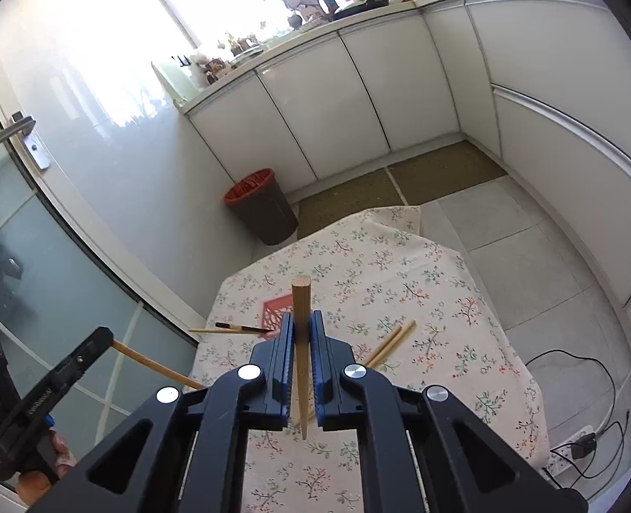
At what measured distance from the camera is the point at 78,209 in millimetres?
380

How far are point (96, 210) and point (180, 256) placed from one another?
34.3 centimetres

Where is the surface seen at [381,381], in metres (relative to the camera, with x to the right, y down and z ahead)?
(0.020, 0.036, 0.069)

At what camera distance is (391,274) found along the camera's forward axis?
1.630ft

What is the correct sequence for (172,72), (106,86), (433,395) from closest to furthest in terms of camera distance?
(433,395) < (106,86) < (172,72)

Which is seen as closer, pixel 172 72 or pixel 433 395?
pixel 433 395

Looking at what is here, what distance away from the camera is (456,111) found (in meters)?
1.010

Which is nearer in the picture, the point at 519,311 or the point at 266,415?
the point at 266,415

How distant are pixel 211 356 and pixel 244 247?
2.391ft

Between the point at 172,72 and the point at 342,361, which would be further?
the point at 172,72

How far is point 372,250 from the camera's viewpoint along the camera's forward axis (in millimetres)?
565

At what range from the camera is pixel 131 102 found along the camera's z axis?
2.279 ft

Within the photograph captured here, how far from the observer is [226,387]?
66 mm

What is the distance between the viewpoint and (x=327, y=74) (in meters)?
0.933

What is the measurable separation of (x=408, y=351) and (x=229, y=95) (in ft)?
3.881

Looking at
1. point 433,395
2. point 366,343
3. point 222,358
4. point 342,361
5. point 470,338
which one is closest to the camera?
point 433,395

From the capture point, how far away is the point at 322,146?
1180mm

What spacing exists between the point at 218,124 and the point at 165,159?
358 millimetres

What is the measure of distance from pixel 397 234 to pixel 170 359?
1.981 ft

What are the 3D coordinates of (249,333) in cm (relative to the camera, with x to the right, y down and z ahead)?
(-10.2, 11.9, 38.8)

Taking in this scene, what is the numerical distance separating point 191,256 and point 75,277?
0.509 metres

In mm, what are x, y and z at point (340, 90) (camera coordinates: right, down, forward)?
(116, -724, 983)

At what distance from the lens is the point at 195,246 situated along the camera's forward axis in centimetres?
90.3
